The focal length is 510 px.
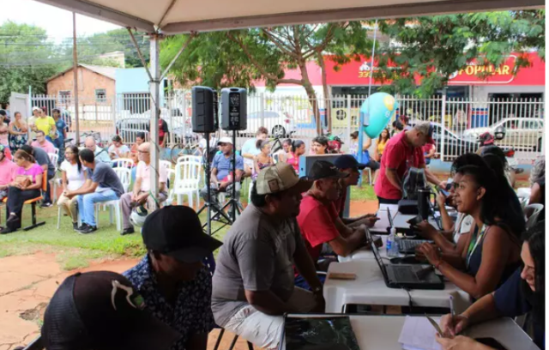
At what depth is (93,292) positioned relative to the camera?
1232 millimetres

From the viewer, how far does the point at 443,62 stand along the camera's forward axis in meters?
13.5

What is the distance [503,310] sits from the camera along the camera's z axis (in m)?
2.31

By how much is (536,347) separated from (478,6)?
11.3 ft

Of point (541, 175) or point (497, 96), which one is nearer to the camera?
point (541, 175)

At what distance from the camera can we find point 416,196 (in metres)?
4.70

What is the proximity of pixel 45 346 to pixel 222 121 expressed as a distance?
20.1 ft

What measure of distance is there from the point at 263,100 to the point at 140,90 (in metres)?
14.1

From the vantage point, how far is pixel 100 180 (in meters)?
7.69

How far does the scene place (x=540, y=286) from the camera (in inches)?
74.5

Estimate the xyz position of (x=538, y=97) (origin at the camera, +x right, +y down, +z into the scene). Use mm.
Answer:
(11074, -3259, 21547)

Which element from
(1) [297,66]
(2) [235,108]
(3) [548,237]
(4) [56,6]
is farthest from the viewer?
(1) [297,66]

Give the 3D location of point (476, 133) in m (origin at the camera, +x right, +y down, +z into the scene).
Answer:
(5.18, -1.07, 13.16)

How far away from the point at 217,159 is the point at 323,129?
4.90 meters

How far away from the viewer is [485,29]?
42.4ft

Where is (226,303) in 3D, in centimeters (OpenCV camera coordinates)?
(-26, 69, 276)

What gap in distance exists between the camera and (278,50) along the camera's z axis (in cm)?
1414

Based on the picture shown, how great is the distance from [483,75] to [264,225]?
13.5m

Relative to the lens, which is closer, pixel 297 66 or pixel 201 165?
pixel 201 165

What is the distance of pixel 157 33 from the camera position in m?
5.76

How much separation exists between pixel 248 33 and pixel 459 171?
11155 millimetres

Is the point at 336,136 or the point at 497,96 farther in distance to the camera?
the point at 497,96

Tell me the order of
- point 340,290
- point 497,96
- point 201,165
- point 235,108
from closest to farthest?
point 340,290
point 235,108
point 201,165
point 497,96
